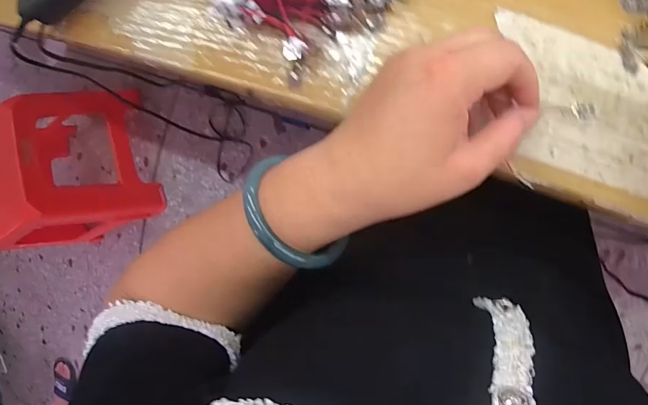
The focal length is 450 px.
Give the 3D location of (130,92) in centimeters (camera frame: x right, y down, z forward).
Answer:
(-57.8, -30.0, 116.7)

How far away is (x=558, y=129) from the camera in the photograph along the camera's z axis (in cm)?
23.8

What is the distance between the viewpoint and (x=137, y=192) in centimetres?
117.2

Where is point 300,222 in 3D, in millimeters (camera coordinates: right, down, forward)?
(-13, 10, 232)

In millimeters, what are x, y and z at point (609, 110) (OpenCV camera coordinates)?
(172, -59, 228)

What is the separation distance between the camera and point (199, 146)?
1.183 metres

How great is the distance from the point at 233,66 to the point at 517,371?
0.253 meters

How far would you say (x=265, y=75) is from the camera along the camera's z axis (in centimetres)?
28.3

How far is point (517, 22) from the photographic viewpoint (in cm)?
23.7

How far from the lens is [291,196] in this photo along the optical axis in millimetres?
231

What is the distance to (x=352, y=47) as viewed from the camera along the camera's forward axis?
0.266 metres

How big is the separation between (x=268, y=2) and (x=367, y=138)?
0.381ft

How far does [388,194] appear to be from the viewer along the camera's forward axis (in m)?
0.211

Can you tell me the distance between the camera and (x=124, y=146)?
3.618 ft
